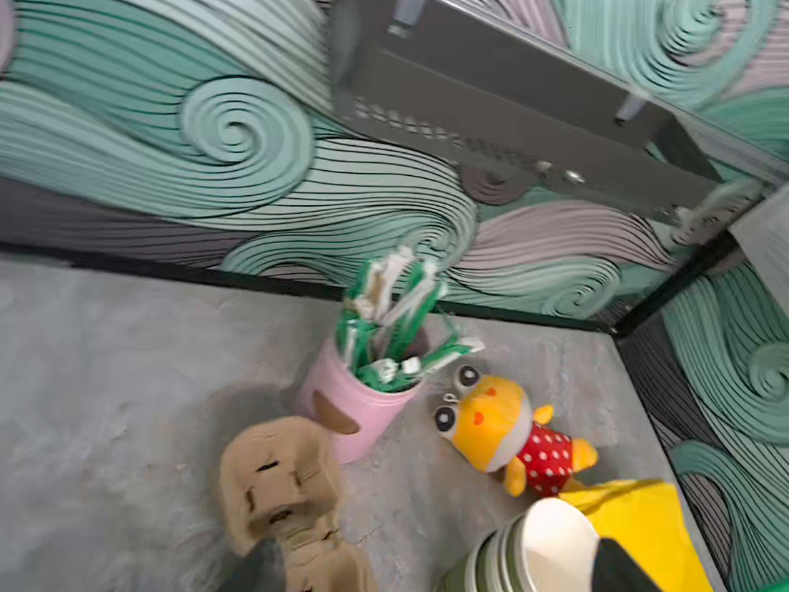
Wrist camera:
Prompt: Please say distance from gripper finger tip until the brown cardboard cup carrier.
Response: 0.428 m.

